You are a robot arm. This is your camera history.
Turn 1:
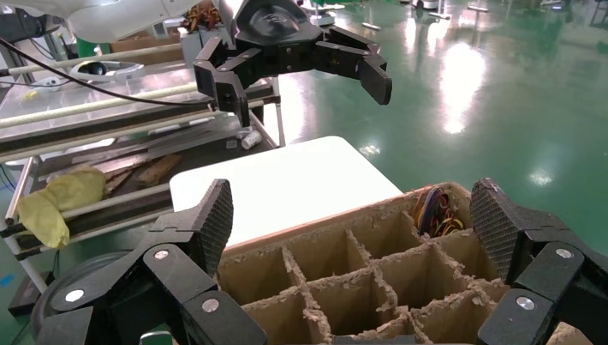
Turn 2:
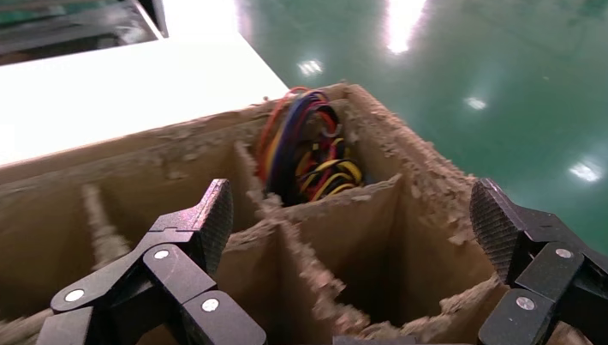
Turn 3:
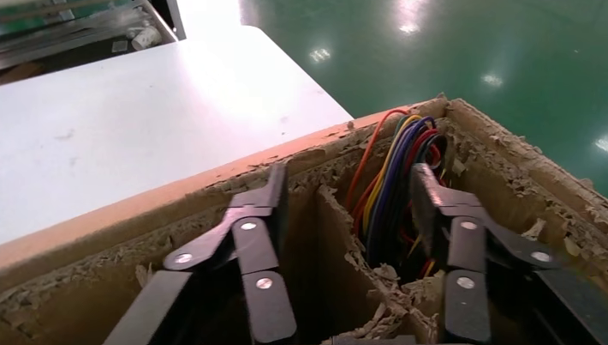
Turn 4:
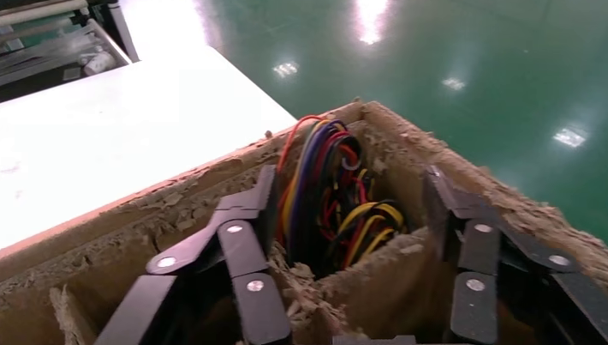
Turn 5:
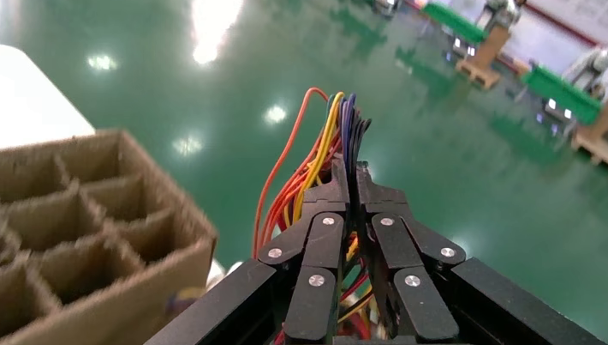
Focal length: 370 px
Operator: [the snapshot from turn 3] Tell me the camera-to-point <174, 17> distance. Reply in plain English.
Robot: It's about 1146 mm away.
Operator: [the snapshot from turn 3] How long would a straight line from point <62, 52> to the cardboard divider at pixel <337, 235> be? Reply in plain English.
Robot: 1592 mm or so.
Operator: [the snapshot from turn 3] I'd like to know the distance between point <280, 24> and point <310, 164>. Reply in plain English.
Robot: Approximately 2238 mm.
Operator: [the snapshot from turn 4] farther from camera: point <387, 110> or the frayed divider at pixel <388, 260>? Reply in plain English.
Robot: Point <387, 110> is farther.
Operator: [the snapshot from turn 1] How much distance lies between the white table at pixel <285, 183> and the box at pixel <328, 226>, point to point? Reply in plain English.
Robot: 576 mm or so.
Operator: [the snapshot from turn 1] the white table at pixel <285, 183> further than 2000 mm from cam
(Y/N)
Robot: N
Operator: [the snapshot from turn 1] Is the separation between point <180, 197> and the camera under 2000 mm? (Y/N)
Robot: Y
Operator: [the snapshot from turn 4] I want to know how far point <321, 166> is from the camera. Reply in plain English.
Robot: I'd say 202 mm.
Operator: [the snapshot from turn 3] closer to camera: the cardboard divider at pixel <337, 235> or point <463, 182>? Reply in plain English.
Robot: It looks like the cardboard divider at pixel <337, 235> is nearer.
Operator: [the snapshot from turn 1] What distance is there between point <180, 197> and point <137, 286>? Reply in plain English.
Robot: I'd say 1024 mm.
